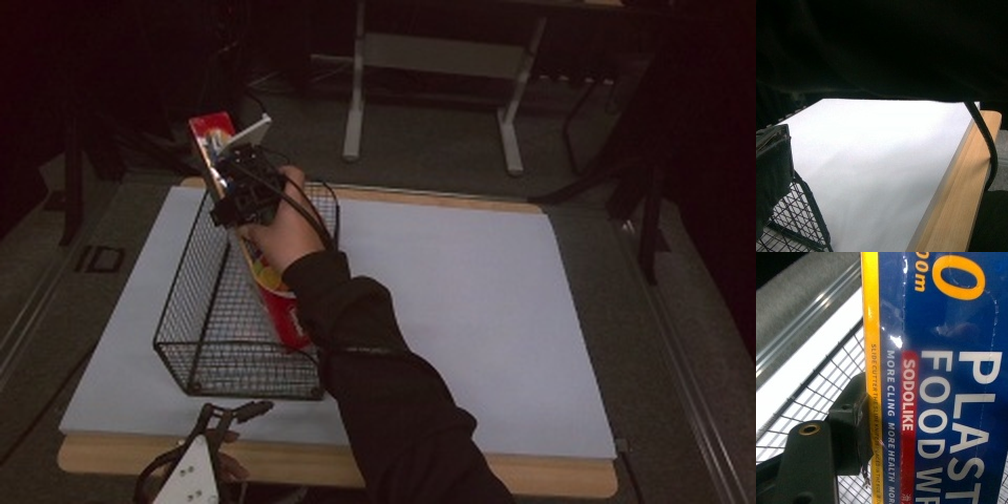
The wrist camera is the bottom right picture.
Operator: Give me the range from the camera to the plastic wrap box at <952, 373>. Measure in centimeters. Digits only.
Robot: 6.4
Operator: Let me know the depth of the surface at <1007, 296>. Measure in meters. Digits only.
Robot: 0.057
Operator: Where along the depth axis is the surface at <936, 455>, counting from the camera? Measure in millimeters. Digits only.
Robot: 71
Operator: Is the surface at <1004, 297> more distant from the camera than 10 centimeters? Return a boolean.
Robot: false
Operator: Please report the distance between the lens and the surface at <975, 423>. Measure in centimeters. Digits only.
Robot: 6.7
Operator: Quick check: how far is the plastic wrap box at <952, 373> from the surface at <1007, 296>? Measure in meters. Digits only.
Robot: 0.025
